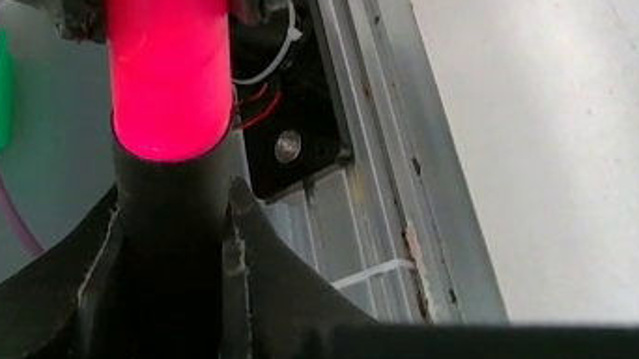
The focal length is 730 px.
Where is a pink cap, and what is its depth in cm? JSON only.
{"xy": [161, 15], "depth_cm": 8.8}
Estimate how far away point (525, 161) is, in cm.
33.3
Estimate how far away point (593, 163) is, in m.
0.312
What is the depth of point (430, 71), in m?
0.390
